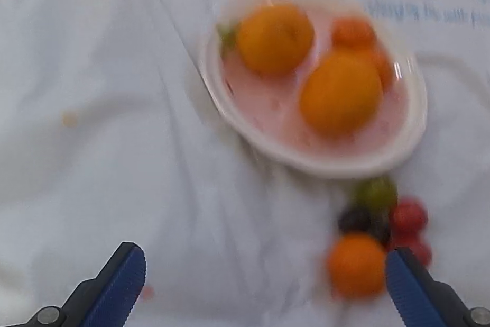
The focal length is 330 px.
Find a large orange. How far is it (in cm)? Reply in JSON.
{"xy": [342, 93], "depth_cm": 21.3}
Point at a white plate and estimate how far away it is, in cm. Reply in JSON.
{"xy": [375, 162], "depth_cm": 22.4}
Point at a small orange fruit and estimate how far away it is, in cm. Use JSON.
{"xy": [275, 38], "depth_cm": 22.7}
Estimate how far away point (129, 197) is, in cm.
19.0
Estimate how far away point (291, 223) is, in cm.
21.9
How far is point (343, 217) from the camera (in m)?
0.222
